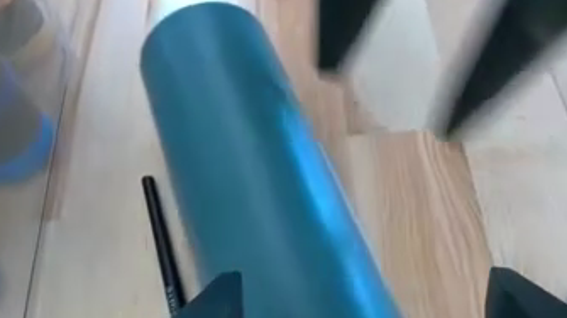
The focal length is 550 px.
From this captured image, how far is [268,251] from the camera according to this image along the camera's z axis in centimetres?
13.1

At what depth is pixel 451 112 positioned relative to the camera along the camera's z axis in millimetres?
157

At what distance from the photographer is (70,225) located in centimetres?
20.3

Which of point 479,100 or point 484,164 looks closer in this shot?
point 479,100

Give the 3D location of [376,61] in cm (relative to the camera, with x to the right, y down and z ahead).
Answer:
(4.0, -4.1, 23.9)

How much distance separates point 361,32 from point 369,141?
0.137 ft

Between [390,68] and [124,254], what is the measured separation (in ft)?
0.432

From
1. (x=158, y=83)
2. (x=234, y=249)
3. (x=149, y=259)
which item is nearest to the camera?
(x=234, y=249)

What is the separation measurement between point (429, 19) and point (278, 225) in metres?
0.157

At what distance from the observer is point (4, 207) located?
0.690 ft

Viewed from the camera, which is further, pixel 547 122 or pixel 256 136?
pixel 547 122

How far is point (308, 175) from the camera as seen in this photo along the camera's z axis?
14.7cm

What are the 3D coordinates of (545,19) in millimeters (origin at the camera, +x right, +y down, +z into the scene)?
(66, -35, 139)

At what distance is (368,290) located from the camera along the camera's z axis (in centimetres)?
13.0

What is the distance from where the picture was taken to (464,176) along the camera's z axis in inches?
7.92

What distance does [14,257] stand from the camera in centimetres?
19.7

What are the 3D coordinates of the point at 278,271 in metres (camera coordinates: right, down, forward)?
(-0.001, 0.027, 0.128)

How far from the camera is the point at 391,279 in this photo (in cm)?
17.9

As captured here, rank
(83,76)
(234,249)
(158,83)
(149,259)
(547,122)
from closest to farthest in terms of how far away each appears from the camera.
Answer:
(234,249) < (158,83) < (149,259) < (547,122) < (83,76)

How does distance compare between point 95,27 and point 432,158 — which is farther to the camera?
point 95,27

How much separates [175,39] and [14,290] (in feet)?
0.337

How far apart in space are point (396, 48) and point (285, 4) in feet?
0.193

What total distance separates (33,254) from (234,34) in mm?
107
